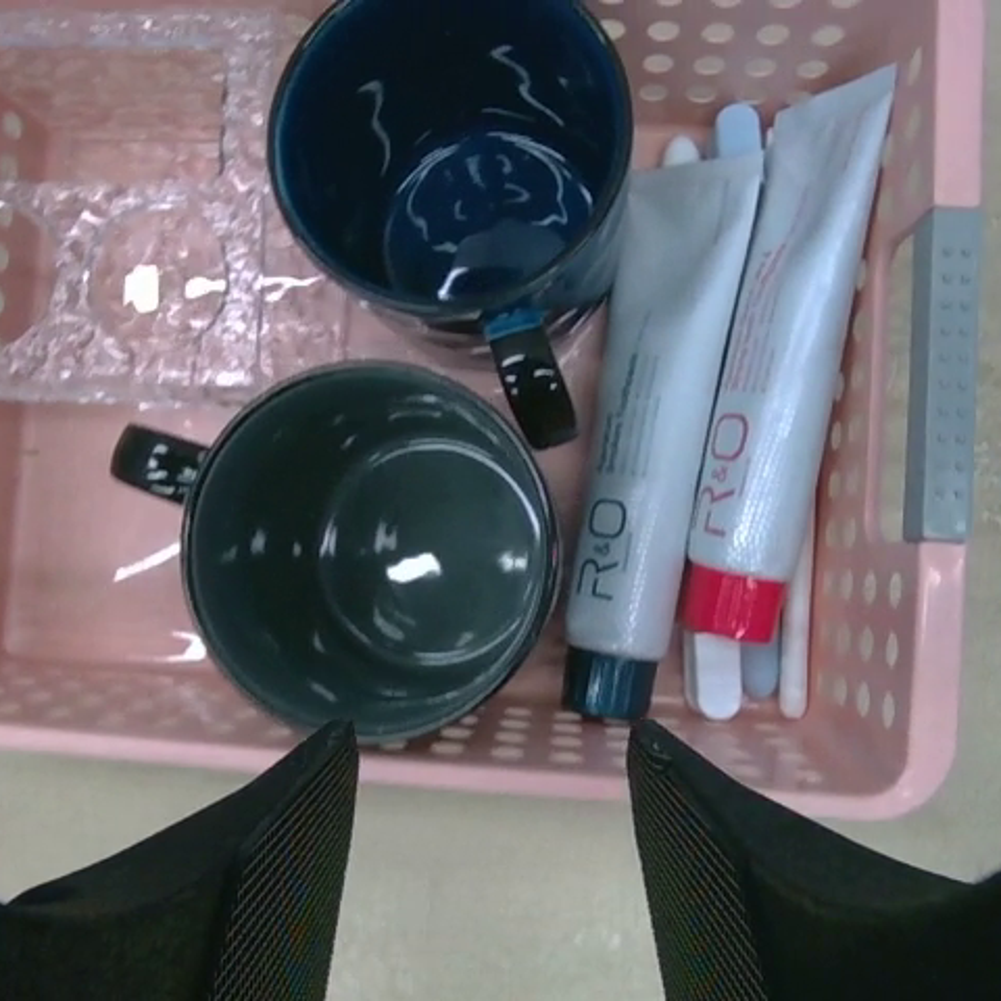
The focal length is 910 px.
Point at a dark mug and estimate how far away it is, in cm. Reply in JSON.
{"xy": [370, 522], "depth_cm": 28.9}
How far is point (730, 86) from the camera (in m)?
0.271
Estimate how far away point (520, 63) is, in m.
0.238
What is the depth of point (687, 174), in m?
0.282
